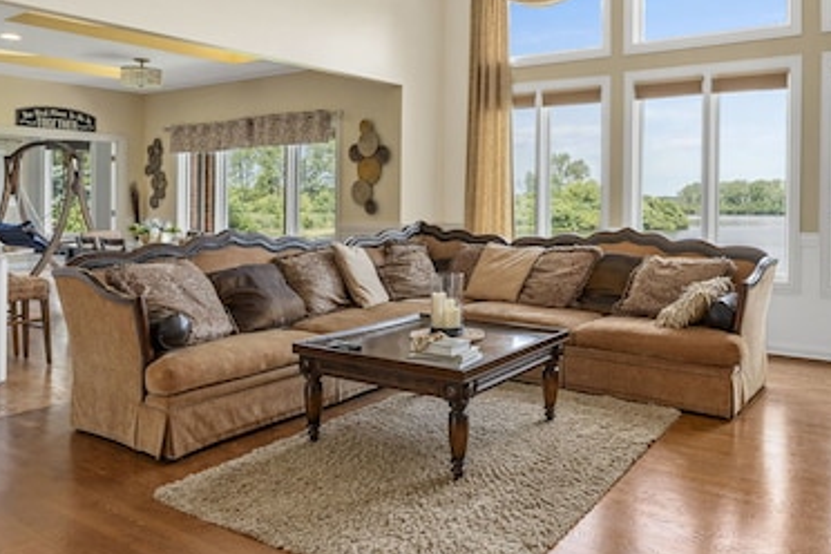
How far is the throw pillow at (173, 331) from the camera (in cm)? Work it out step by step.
Edges: (148, 330), (192, 330)
Physical span ≈ 21.0 cm
Apparent span = 192 − 148 = 44 px
Focal length ≈ 710 px
Distance = focal length × physical span ÷ apparent span = 710 × 21.0 ÷ 44 = 338.9 cm
